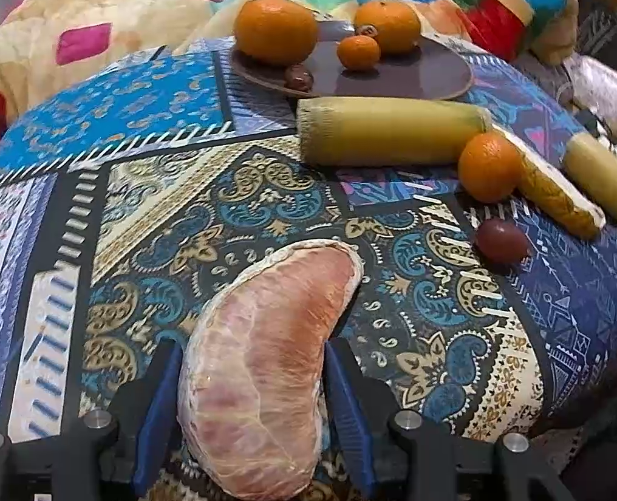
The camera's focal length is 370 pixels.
The depth at the soft pomelo segment near x=268, y=361 is 0.104m.
Between point x=3, y=268 and point x=354, y=432, the nearer to the camera turns out to be point x=354, y=432.
The actual distance between the soft pomelo segment near x=268, y=361 and point x=329, y=418 is close to 0.029m.
Of point x=112, y=229 and point x=146, y=111, the lower depth value goes to point x=112, y=229.
